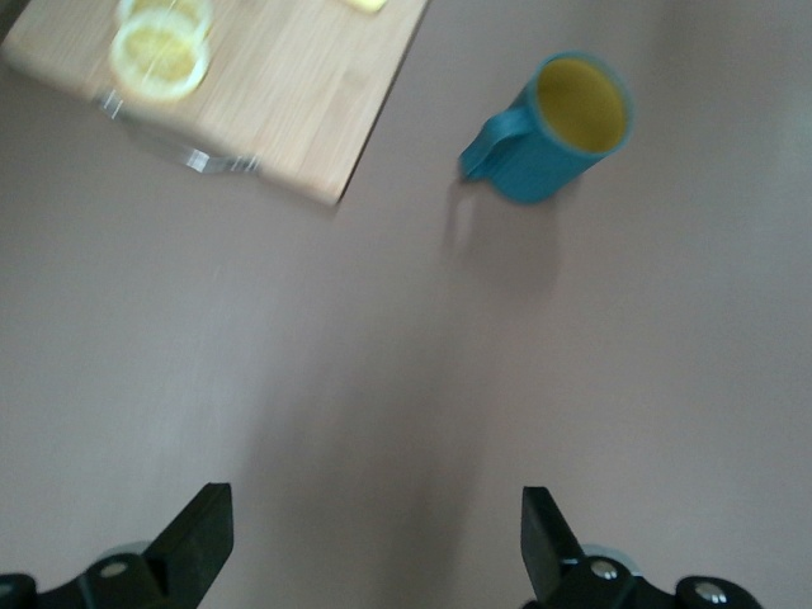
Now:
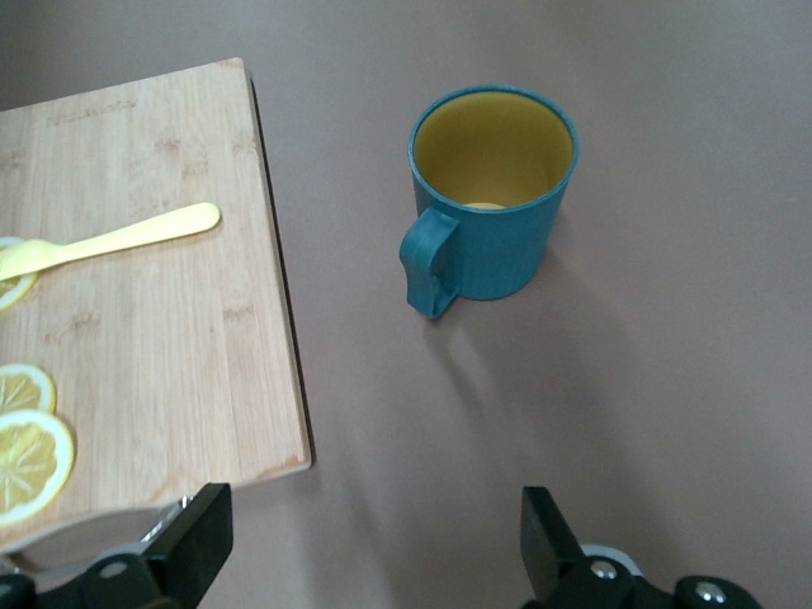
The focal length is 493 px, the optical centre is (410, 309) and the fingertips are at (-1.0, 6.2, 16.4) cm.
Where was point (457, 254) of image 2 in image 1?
[511, 150]
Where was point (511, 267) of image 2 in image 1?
[532, 183]
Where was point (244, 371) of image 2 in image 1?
[335, 118]
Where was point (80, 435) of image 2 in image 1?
[212, 71]
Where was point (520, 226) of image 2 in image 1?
[559, 161]
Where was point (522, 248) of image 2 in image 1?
[547, 176]
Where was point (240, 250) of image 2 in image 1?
[381, 39]
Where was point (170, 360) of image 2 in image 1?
[294, 73]
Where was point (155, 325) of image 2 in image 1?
[297, 42]
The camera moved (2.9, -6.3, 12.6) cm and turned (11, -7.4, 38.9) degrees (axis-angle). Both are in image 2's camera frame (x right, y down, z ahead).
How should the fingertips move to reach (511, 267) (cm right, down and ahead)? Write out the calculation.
In image 1: (532, 183)
Lens distortion: small
With the camera's turn undone = (532, 183) rotated by (-11, 7.4, -38.9) degrees = (515, 203)
Parallax in y = 203 - 267 = -64 px
Pixels from centre = 203 - 309 = -106 px
Depth = (focal length * move down - pixels from centre * move ahead) / parallax = (493 * (-6.3) - (-106) * 12.6) / (-64) = (-3105.9 - (-1335.6)) / (-64) = -1770.3 / (-64) = 27.7 cm
Right of the camera = (x - centre x) * depth / focal length = (511 - 410) * 27.7 / 493 = 5.7 cm
Down from the camera = (y - centre y) * depth / focal length = (267 - 309) * 27.7 / 493 = -2.4 cm
Offset = (right, down, depth) - fingertips = (5.7, -2.4, 27.7) - (-1.0, 6.2, 16.4) = (6.7, -8.6, 11.3) cm
Between the fingers? no
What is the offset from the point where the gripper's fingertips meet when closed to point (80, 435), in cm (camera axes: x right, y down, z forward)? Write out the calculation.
In image 1: (212, 71)
Lens distortion: small
With the camera's turn undone = (212, 71) rotated by (-11, 7.4, -38.9) degrees = (221, 318)
Parallax in x = 221 - 80 = 141 px
Pixels from centre = 221 - 410 = -189 px
Depth = (focal length * move right - pixels from centre * move ahead) / parallax = (493 * 2.9 - (-189) * 12.6) / 141 = (1429.7 - (-2381.4)) / 141 = 3811.1 / 141 = 27.0 cm
Right of the camera ≈ -18.3 cm
Down from the camera ≈ 7.0 cm
Offset = (right, down, depth) - fingertips = (-18.3, 7.0, 27.0) - (-1.0, 6.2, 16.4) = (-17.3, 0.8, 10.6) cm
Between the fingers? no
